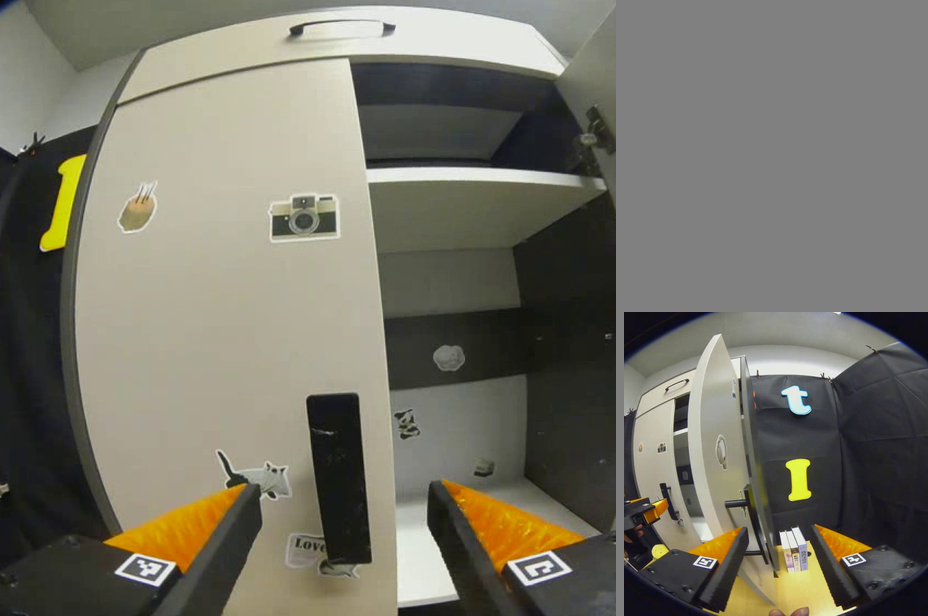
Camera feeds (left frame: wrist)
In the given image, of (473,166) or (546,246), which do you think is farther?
(473,166)

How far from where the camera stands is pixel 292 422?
22.5 centimetres

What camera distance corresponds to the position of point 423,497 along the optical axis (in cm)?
46.6

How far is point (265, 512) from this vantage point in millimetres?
220

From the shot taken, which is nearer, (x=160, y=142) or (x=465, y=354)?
(x=160, y=142)

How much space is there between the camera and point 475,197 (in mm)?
300

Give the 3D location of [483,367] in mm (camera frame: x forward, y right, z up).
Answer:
(493, 274, -104)

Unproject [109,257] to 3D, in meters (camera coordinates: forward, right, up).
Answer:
(0.257, -0.166, 0.049)

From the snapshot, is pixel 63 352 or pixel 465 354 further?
pixel 465 354

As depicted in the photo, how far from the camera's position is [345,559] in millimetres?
176

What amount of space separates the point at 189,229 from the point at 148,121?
0.160m

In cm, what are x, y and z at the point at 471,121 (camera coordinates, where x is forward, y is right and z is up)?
(37.7, 21.3, 29.3)

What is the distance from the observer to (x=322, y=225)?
9.36 inches

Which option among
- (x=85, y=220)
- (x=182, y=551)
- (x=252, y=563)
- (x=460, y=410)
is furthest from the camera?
(x=460, y=410)

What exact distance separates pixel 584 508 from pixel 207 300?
0.501m

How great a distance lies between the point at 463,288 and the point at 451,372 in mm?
150

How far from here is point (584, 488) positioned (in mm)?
274

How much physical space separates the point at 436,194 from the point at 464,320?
27.9 cm

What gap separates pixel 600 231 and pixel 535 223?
0.113m

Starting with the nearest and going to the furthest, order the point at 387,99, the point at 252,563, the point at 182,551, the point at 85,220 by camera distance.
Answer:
the point at 182,551 → the point at 252,563 → the point at 85,220 → the point at 387,99

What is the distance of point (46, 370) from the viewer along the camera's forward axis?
2.138 ft

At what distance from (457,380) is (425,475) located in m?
0.187

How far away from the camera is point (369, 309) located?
0.227 metres
